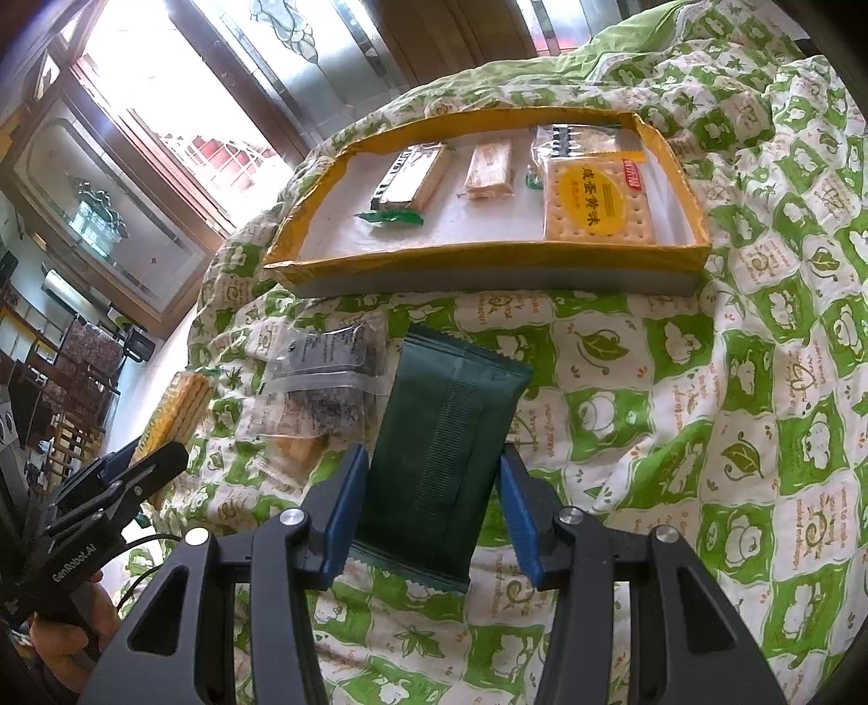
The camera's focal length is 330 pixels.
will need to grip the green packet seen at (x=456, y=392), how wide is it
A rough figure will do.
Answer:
approx. 4 cm
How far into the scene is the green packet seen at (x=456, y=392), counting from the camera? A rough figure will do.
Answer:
approx. 12 cm
